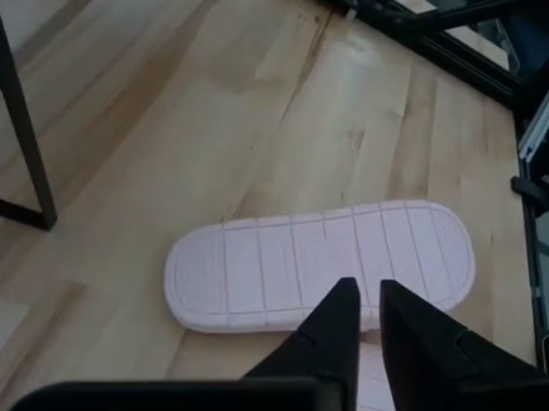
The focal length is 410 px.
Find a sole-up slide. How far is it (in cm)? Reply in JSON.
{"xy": [254, 267], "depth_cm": 29.1}
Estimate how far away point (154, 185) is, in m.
0.337
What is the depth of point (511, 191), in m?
0.565
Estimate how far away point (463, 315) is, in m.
0.414
